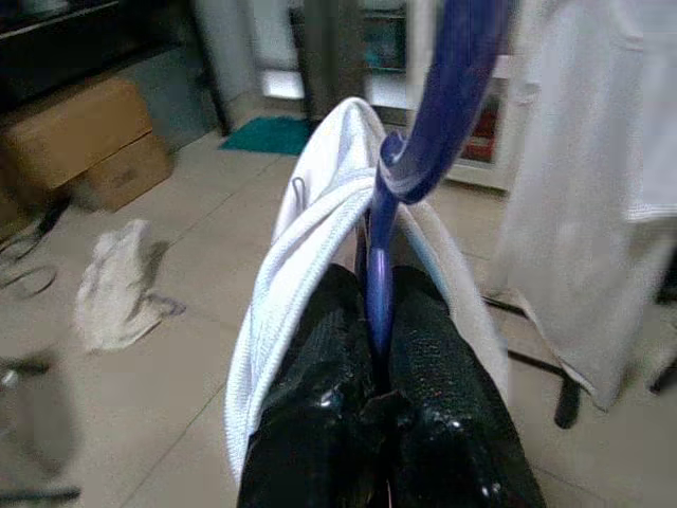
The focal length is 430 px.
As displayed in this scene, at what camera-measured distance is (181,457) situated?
0.94 m

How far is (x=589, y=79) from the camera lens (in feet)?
2.23

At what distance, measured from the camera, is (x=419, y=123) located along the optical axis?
0.06 meters

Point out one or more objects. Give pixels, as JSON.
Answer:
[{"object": "blue hanger", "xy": [423, 138]}]

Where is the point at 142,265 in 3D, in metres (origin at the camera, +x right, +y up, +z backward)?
(-0.609, -0.048, -1.326)

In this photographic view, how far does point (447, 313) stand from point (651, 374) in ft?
3.65

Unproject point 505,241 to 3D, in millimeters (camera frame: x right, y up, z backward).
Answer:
(396, 18, -1001)

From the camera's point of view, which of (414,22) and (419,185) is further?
(414,22)

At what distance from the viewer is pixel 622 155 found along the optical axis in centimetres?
64.9

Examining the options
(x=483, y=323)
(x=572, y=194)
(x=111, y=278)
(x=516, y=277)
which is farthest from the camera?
(x=111, y=278)

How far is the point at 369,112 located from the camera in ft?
0.54

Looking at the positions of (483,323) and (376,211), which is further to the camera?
(483,323)

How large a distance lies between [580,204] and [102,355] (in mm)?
1246

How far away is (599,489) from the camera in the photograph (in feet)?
2.63

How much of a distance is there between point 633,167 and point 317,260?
71.0 centimetres

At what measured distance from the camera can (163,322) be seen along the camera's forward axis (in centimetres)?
124.1

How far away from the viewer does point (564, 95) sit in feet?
2.41

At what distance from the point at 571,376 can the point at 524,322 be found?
0.564 feet
